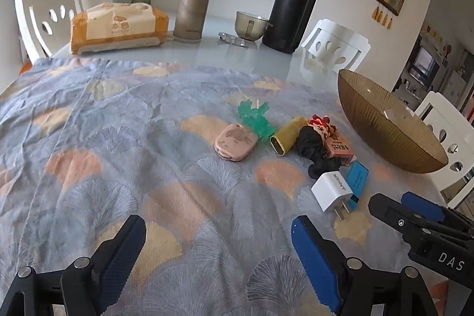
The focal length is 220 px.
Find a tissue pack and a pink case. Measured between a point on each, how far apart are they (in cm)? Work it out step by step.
Tissue pack: pixel (118, 28), depth ≈ 32.5 cm
Pink case: pixel (236, 145), depth ≈ 20.8 cm
Offset across the image ≈ 30.0 cm
Depth offset = 32.5 - 20.8 = 11.7 cm
Total distance = √(offset across the image² + depth offset²) = √(30.0² + 11.7²) = 32.2 cm
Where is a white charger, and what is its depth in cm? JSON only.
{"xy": [332, 192], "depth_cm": 17.3}
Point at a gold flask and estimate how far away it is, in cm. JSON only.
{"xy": [194, 8], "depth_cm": 40.7}
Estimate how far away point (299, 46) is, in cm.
78.5
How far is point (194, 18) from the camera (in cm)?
42.5
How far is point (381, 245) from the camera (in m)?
0.17
